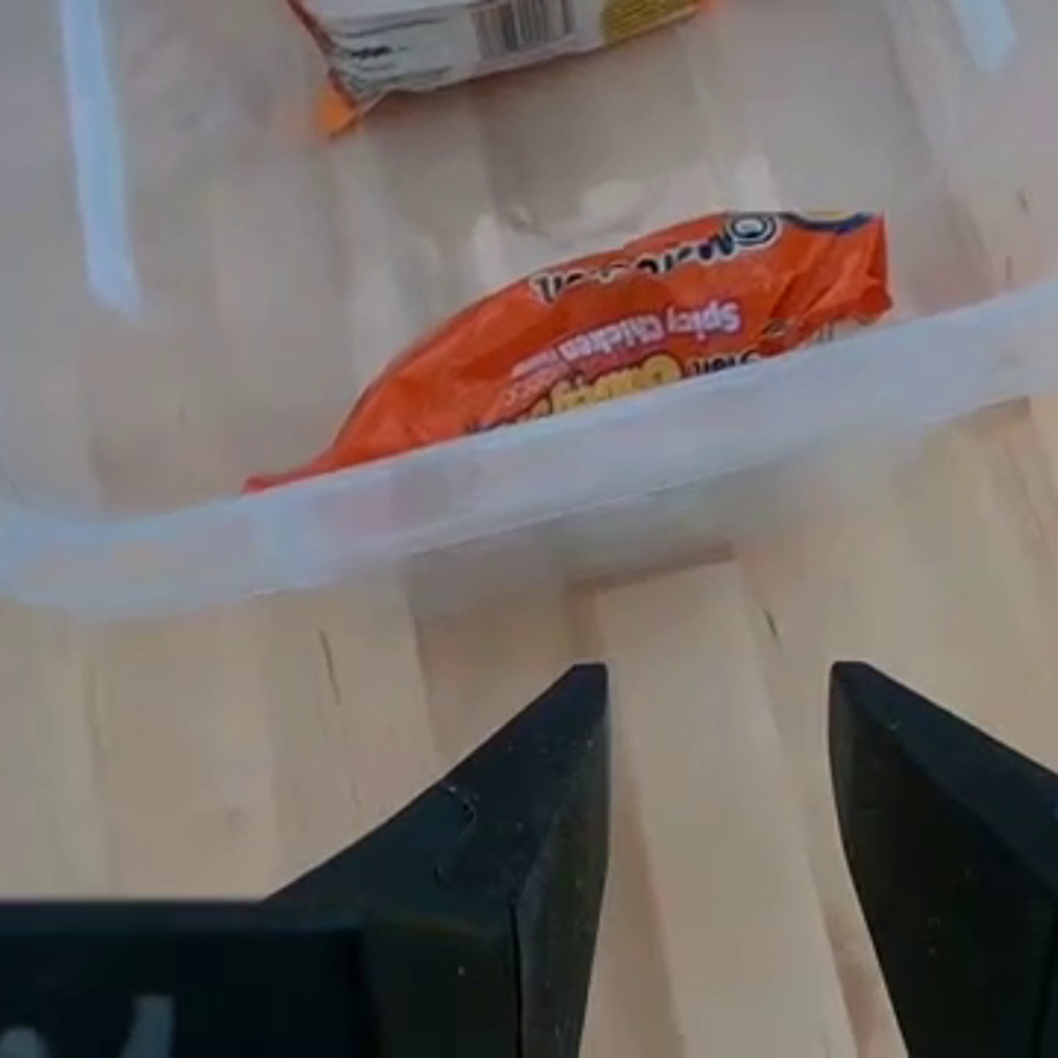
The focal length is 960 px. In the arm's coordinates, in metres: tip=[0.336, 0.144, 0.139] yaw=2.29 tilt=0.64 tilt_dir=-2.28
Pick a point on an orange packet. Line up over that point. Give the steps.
Orange packet: pixel (736, 289)
Spot straight below the gripper: (740, 757)
Gap right in the image ≈ 0.002 m
Gap up in the image ≈ 0.083 m
Image right, in the arm's axes = (cos(yaw), sin(yaw)) = (cos(2.29), sin(2.29)) = (-0.659, 0.752)
Image up, in the arm's axes = (-sin(yaw), cos(yaw)) = (-0.752, -0.659)
Move = gap right × image right + gap up × image up = 0.002 × (-0.659, 0.752) + 0.083 × (-0.752, -0.659) = (-0.064, -0.053) m
New position = tip + move = (0.336, 0.144) + (-0.064, -0.053) = (0.272, 0.091) m
Distance to move = √((-0.064)² + (-0.053)²) = 0.083 m
Lined up before moving (within 0.02 m)? 0.083 ≥ 0.02, so no
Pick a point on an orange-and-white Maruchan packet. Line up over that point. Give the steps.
Orange-and-white Maruchan packet: pixel (401, 45)
Spot straight below the gripper: (740, 757)
Gap right in the image ≈ -0.096 m
Gap up in the image ≈ 0.209 m
Image right, in the arm's axes = (cos(yaw), sin(yaw)) = (cos(2.29), sin(2.29)) = (-0.659, 0.752)
Image up, in the arm's axes = (-sin(yaw), cos(yaw)) = (-0.752, -0.659)
Move = gap right × image right + gap up × image up = -0.096 × (-0.659, 0.752) + 0.209 × (-0.752, -0.659) = (-0.094, -0.210) m
New position = tip + move = (0.336, 0.144) + (-0.094, -0.210) = (0.242, -0.066) m
Distance to move = √((-0.094)² + (-0.210)²) = 0.230 m
Lined up before moving (within 0.02 m)? 0.230 ≥ 0.02, so no
